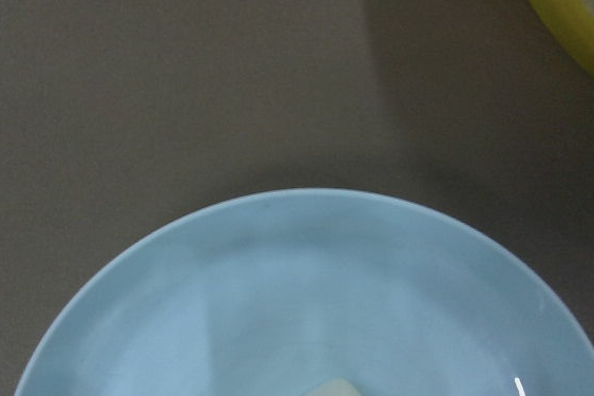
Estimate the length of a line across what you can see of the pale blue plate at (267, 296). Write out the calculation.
Real size ≈ 15.1 cm
Edges: (44, 337), (585, 337)
Size in pixels = 585 - 44 = 541 px
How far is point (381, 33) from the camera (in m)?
0.16
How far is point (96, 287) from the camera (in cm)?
13.9
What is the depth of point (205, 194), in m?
0.16
